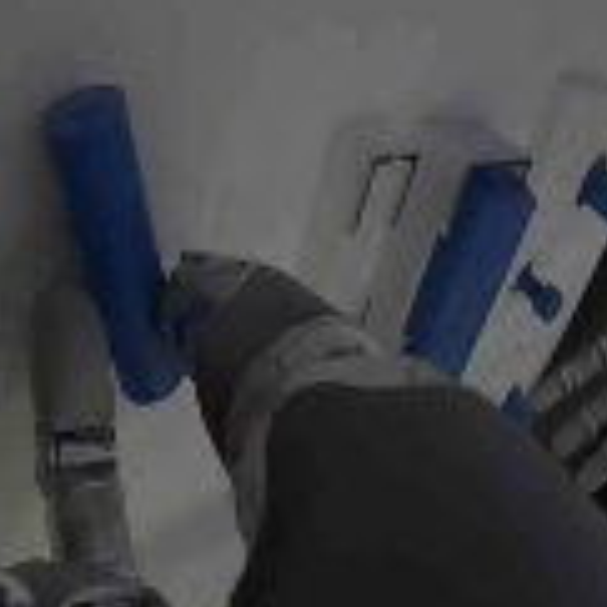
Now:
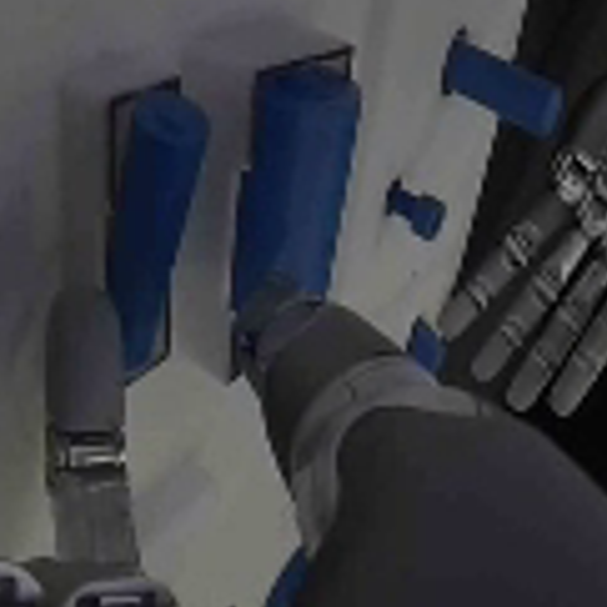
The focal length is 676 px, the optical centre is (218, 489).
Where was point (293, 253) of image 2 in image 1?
[455, 316]
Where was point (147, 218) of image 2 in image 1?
moved
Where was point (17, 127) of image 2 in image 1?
[296, 155]
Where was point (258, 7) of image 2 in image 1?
[463, 109]
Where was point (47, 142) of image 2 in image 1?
[310, 172]
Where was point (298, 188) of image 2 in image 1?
[477, 263]
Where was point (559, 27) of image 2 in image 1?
out of view
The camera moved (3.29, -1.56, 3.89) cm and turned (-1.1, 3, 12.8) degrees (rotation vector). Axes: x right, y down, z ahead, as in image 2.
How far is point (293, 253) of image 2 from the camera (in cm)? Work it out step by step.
In image 1: (455, 316)
Lens distortion: too large to triangulate
Depth ≈ 15.2 cm
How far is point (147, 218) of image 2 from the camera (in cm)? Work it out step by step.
In image 1: it moved, so can't triangulate
Depth ≈ 12.6 cm
